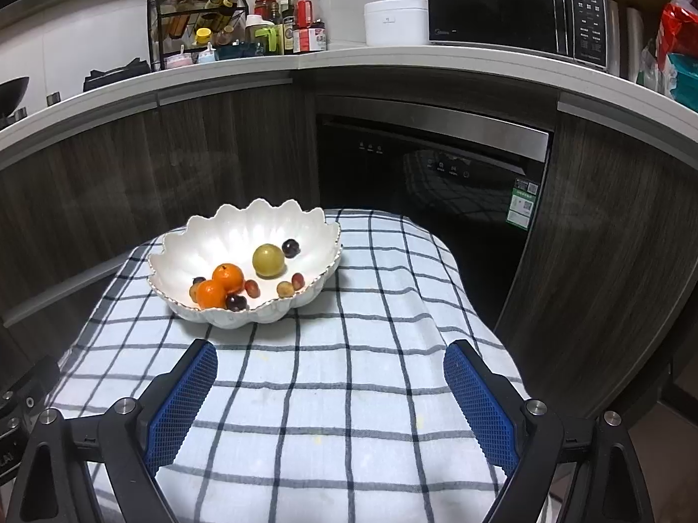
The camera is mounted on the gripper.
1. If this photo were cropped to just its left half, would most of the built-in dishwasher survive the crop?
no
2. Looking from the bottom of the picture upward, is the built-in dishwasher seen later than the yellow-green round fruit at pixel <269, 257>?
yes
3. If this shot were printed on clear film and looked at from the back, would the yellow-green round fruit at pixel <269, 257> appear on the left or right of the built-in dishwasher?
right
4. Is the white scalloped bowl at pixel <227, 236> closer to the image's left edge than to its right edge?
yes
